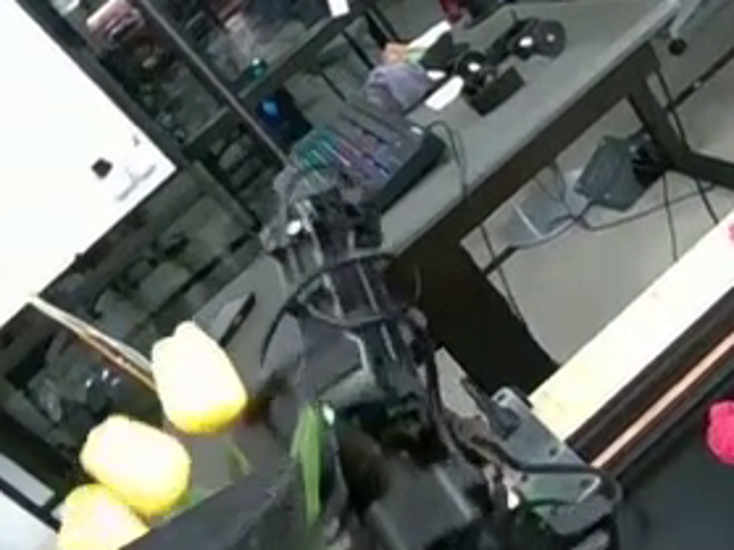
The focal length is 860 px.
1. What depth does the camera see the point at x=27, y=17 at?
9.3 feet
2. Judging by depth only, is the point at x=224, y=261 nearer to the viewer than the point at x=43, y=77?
nope
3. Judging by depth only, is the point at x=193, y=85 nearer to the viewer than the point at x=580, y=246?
nope
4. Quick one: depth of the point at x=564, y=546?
1.4 feet
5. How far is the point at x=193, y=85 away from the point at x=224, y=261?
2.2 feet
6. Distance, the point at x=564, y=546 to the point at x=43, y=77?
9.1 feet
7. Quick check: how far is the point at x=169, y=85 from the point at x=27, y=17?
2.1 feet
